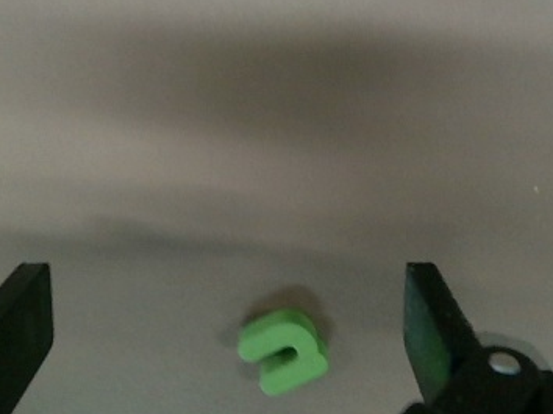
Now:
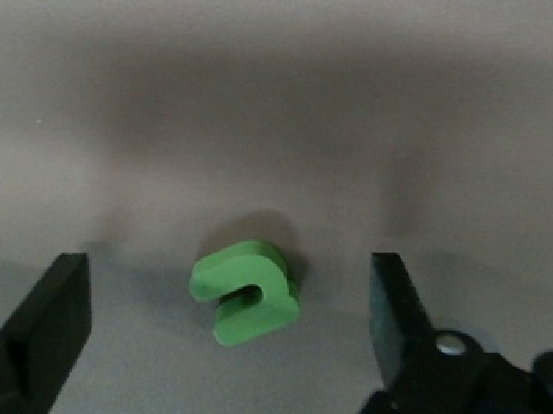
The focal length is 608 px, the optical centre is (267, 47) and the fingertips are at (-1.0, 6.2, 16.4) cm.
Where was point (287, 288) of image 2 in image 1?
[316, 348]
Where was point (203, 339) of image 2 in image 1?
[252, 390]
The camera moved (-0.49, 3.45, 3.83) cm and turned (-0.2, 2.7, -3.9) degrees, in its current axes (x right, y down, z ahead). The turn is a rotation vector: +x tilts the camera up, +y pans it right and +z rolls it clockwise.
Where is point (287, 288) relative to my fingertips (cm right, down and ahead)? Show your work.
Same point in image 1: (316, 348)
Lens distortion: small
Without the rotation = (316, 348) rotated by (0.2, -2.7, 3.9) degrees = (267, 346)
Shift in y = 346 - 288 = 58 px
Pixels from centre = 346 - 47 = 299 px
Depth = (focal length * move down - pixels from centre * move ahead) / shift = (608 * 3.45 - 299 * 3.83) / 58 = (2097.6 - 1145.17) / 58 = 952.43 / 58 = 16.4 cm
Right of the camera = (x - centre x) * depth / focal length = (287 - 267) * 16.4 / 608 = 0.5 cm
Down from the camera = (y - centre y) * depth / focal length = (288 - 47) * 16.4 / 608 = 6.5 cm
From the fingertips = (right, down, depth) - fingertips = (0.5, 6.5, 16.4) - (-1.0, 6.2, 16.4) = (1.5, 0.3, 0.0) cm
Would closing now pinch that exact spot? yes
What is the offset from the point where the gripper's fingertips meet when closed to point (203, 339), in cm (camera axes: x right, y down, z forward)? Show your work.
Same point in image 1: (252, 390)
Lens distortion: small
Without the rotation = (252, 390) rotated by (0.2, -2.7, 3.9) degrees = (200, 386)
Shift in y = 386 - 339 = 47 px
Pixels from centre = 386 - 47 = 339 px
Depth = (focal length * move down - pixels from centre * move ahead) / shift = (608 * 3.45 - 339 * 3.83) / 47 = (2097.6 - 1298.37) / 47 = 799.23 / 47 = 17.0 cm
Right of the camera = (x - centre x) * depth / focal length = (203 - 267) * 17.0 / 608 = -1.8 cm
Down from the camera = (y - centre y) * depth / focal length = (339 - 47) * 17.0 / 608 = 8.2 cm
From the fingertips = (right, down, depth) - fingertips = (-1.8, 8.2, 17.0) - (-1.0, 6.2, 16.4) = (-0.8, 2.0, 0.6) cm
Would closing now pinch that exact spot? no
